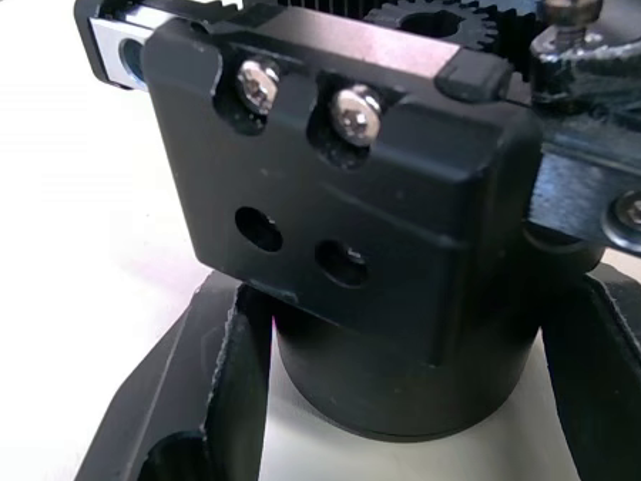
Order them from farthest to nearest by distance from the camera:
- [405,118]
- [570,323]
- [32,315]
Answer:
1. [32,315]
2. [570,323]
3. [405,118]

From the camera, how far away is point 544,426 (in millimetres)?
92

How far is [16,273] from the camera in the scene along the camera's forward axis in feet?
0.396

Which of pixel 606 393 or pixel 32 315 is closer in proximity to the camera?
pixel 606 393

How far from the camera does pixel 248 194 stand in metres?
0.064

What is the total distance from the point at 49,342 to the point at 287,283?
0.205 ft

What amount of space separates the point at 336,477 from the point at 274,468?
10 millimetres

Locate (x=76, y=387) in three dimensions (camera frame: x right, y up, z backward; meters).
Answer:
(-0.043, -0.026, -0.102)

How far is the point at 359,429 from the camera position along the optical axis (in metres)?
0.091

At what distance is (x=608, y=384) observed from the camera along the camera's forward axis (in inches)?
2.63

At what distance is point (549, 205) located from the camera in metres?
0.057

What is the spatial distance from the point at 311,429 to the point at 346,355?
0.084ft

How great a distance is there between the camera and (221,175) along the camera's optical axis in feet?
0.214

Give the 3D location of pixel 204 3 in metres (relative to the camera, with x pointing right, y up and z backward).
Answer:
(-0.014, 0.028, -0.067)

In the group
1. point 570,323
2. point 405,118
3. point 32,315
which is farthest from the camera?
point 32,315

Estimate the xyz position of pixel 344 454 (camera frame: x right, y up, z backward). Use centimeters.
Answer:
(0.4, -3.5, -9.3)

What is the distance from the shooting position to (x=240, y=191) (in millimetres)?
65

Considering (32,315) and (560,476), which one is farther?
(32,315)

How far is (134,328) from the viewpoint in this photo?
0.109 meters

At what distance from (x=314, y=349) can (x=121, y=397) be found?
0.088ft

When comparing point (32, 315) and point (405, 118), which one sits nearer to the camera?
point (405, 118)

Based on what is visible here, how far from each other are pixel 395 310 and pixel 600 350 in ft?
0.092
